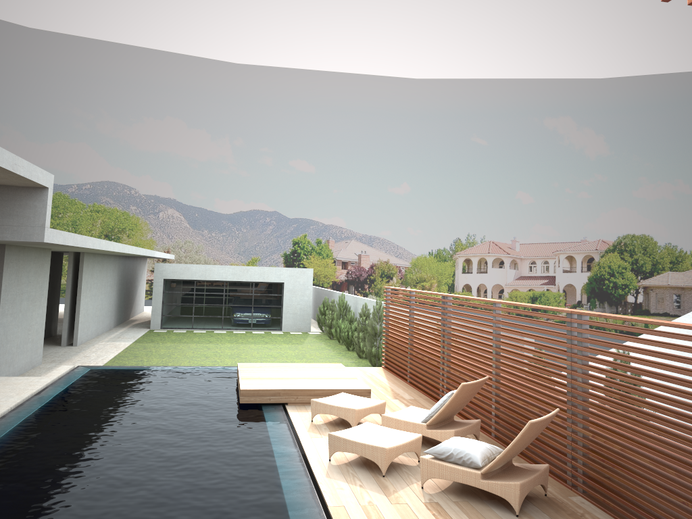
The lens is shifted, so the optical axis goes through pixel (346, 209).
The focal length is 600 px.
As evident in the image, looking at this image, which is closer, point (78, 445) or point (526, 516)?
point (526, 516)

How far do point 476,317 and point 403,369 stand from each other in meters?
3.67

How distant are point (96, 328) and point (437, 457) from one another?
18.9 meters

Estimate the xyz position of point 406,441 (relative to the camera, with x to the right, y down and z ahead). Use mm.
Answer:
(641, 2460, 6324)

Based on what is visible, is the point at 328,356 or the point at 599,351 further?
the point at 328,356

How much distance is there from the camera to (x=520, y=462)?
6647 mm

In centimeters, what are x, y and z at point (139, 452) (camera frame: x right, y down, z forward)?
(-226, 267, 655)

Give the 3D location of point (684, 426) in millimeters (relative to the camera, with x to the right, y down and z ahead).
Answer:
(2579, 1652, 4554)

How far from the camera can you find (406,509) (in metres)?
5.21

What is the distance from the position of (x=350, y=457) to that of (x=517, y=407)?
2.03 meters

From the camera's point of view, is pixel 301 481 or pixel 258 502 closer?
pixel 258 502

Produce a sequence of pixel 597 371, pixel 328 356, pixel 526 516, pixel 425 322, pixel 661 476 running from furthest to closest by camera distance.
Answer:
pixel 328 356, pixel 425 322, pixel 597 371, pixel 526 516, pixel 661 476

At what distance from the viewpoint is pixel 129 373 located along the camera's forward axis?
11.2 metres

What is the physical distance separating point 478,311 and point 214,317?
63.6ft

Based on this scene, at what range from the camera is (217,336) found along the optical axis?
23450 millimetres

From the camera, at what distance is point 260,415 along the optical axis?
8.36m

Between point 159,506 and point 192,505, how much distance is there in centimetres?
28

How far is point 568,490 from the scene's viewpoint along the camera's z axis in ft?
19.1

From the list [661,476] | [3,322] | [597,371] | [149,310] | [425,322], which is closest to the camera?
[661,476]

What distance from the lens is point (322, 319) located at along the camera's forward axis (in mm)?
25153

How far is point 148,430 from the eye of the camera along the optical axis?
24.4 feet

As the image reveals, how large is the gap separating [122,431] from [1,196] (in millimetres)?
4927

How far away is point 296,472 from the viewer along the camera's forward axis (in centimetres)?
607
